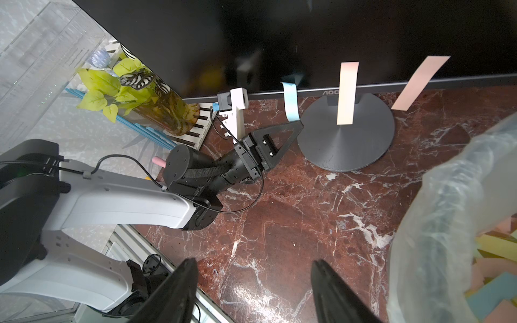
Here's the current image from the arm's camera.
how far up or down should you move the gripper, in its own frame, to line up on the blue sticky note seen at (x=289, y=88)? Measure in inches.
up 2.3 inches

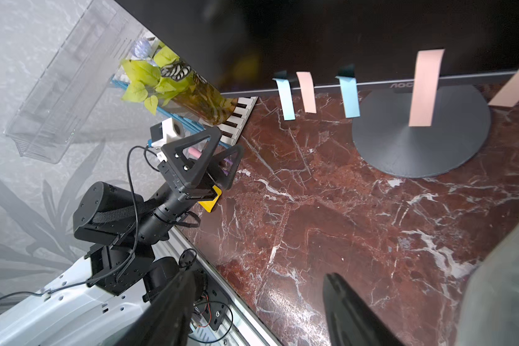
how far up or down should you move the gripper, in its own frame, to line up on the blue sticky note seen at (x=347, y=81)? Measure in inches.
up 2.1 inches

